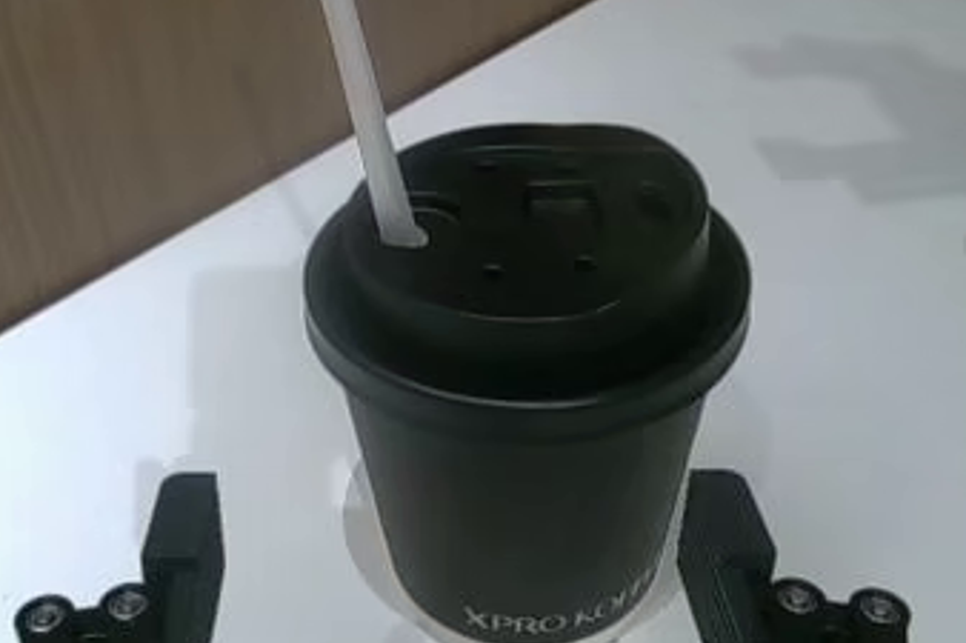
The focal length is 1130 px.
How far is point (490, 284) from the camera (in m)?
0.21
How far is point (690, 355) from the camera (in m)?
0.21
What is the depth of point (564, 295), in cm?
20.8
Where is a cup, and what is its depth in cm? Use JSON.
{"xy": [524, 364], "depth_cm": 20.7}
